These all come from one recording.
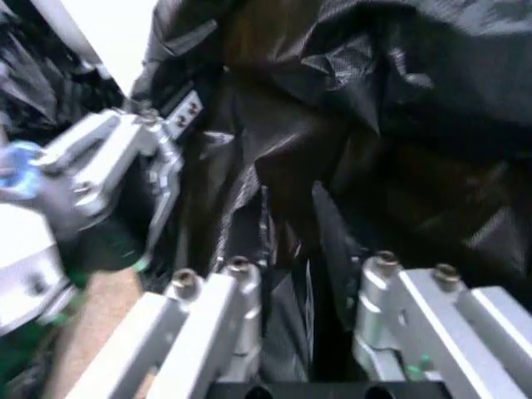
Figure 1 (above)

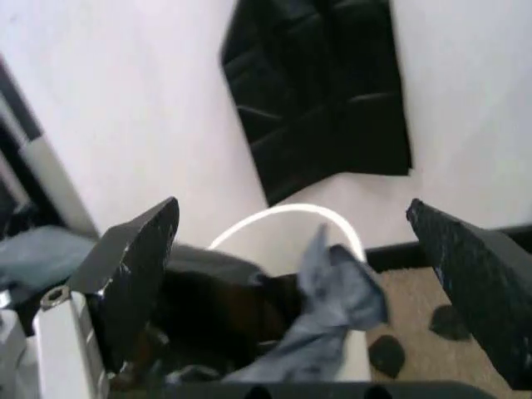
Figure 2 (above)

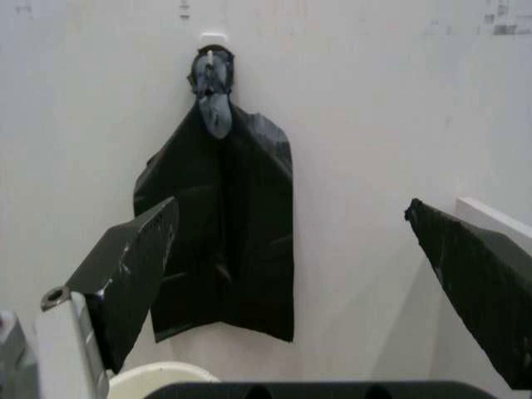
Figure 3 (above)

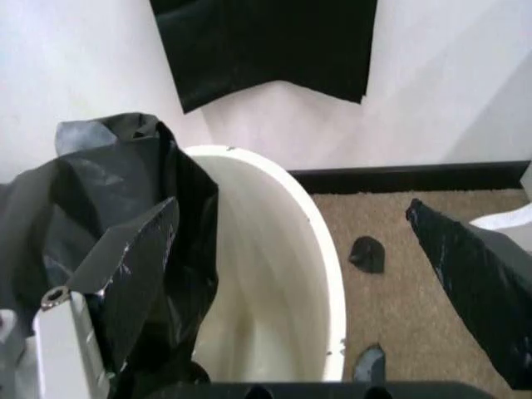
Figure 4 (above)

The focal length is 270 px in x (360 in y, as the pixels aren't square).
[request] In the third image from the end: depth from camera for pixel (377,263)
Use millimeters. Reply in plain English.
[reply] The camera is 618 mm from pixel (377,263).
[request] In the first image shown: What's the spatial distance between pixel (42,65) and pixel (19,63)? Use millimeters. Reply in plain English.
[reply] Straight line: 56 mm.
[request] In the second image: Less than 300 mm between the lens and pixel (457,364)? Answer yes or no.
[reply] no
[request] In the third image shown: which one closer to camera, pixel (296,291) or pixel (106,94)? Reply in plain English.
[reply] Closer: pixel (106,94)
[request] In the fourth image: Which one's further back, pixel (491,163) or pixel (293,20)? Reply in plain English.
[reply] Pixel (491,163) is further away.
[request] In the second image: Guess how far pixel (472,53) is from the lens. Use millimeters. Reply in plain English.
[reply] That's 426 mm.
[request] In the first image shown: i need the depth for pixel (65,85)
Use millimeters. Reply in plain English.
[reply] The camera is 864 mm from pixel (65,85).
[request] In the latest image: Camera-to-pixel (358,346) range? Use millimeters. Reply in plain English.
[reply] Roughly 425 mm from the viewpoint.
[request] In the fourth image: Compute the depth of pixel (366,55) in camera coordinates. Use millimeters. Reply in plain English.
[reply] The depth is 359 mm.
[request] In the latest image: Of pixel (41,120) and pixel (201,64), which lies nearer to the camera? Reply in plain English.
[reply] Pixel (201,64) is the nearer one.
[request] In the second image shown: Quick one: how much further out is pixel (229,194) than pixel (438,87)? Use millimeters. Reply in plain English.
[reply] Roughly 211 mm.
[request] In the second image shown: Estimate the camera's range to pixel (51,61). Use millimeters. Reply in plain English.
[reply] About 663 mm.
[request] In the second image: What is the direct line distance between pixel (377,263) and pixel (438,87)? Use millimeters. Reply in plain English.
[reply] Roughly 304 mm.
